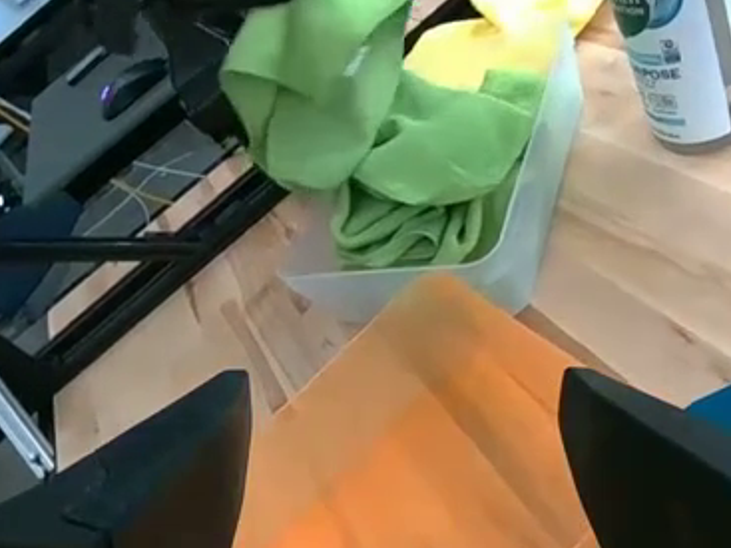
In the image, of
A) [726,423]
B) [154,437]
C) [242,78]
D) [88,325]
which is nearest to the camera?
[154,437]

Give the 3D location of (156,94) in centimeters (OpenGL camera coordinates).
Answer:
(-32.4, 27.7, -100.1)

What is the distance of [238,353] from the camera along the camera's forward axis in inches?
22.59

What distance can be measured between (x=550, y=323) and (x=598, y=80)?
0.249m

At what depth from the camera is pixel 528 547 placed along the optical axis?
334 mm

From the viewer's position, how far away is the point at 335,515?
0.407m

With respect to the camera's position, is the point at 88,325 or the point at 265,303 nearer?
the point at 265,303

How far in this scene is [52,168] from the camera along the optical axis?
1.051 metres

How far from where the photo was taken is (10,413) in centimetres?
62.7

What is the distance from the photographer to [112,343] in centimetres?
70.2

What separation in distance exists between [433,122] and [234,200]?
34.0 cm

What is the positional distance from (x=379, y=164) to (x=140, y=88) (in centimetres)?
70.3

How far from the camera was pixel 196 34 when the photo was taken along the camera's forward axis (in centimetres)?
56.5

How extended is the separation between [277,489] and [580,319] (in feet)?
0.722

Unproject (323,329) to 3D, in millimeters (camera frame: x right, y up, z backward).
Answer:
(-35, -46, -534)

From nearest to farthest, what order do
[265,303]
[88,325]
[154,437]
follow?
[154,437], [265,303], [88,325]

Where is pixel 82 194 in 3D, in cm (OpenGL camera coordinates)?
(-45.5, 12.8, -103.4)

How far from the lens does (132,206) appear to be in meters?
1.050

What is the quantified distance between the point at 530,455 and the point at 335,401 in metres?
0.122

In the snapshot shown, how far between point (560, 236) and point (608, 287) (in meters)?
0.062

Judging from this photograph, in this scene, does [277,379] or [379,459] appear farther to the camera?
[277,379]

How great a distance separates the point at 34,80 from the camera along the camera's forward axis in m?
2.998

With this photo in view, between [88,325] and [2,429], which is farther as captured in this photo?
[88,325]
